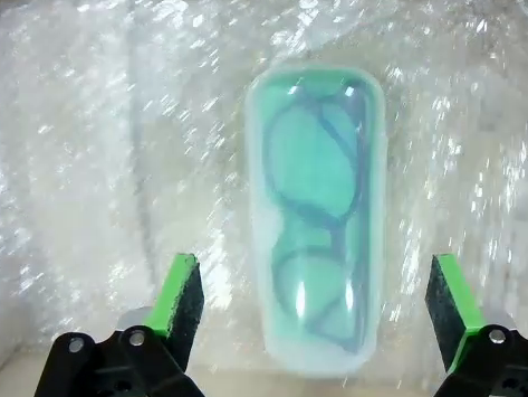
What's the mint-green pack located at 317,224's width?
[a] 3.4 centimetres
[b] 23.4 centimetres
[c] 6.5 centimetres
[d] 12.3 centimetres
[c] 6.5 centimetres
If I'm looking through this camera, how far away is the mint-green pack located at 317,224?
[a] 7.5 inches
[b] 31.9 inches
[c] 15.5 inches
[a] 7.5 inches
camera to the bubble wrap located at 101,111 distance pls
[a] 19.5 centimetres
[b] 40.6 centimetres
[a] 19.5 centimetres
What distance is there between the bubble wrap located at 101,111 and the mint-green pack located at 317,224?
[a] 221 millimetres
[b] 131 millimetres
[b] 131 millimetres
